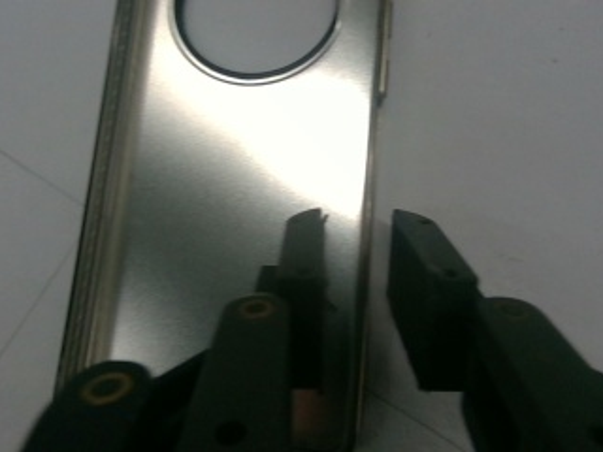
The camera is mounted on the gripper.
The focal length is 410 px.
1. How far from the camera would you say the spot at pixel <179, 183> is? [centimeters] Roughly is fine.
12
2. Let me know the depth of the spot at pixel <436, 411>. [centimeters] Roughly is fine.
10
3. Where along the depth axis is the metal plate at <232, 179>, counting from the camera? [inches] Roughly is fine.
5
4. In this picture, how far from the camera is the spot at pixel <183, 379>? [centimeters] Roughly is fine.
6
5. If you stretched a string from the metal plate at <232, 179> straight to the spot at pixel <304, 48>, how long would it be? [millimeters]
46
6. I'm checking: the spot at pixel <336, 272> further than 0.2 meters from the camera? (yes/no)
no
